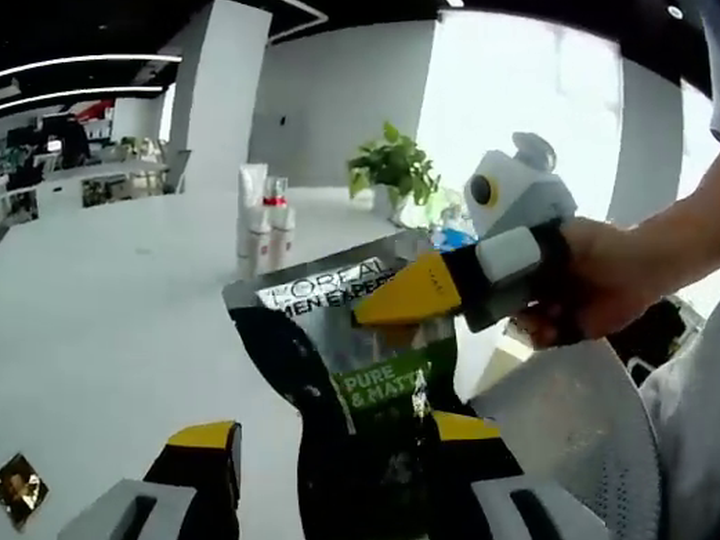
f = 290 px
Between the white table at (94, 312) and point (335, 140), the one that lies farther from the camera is point (335, 140).
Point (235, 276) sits 18 in from the camera.
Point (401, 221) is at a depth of 42 in.
